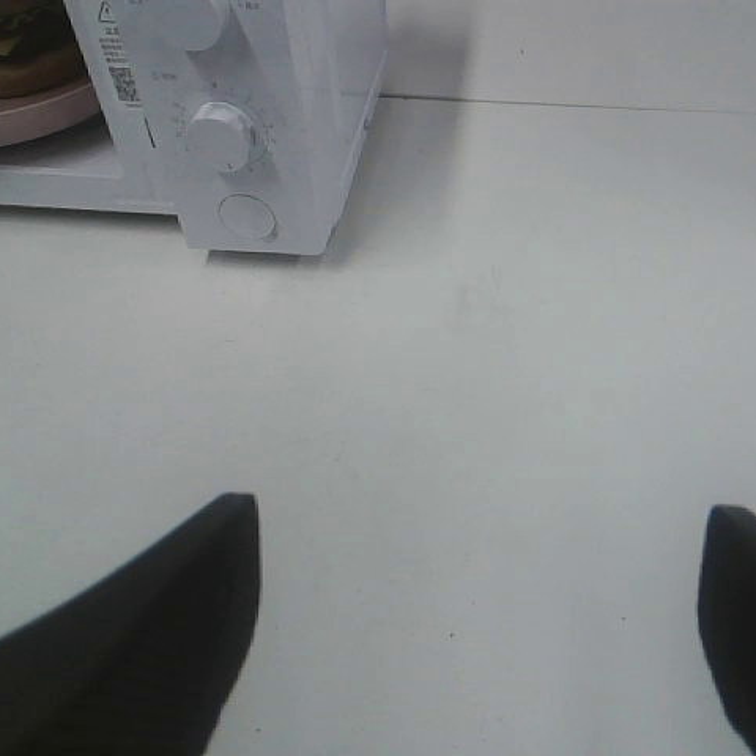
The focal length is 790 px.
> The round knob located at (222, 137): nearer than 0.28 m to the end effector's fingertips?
no
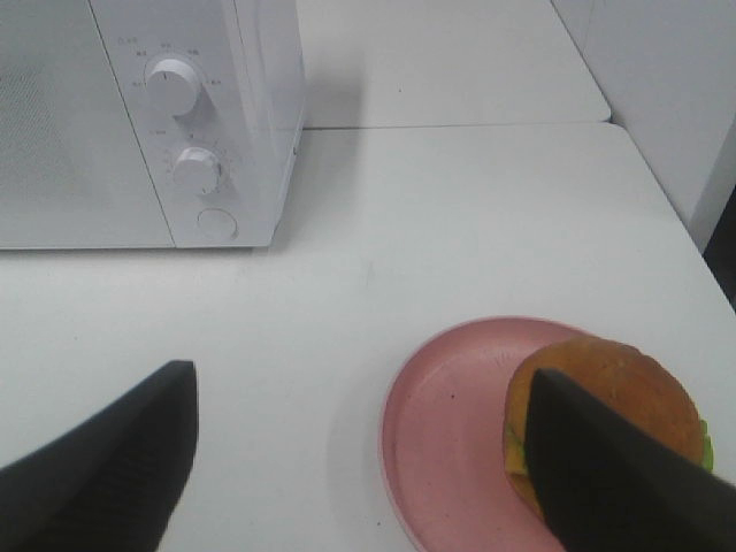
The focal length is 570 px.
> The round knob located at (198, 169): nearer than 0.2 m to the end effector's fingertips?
no
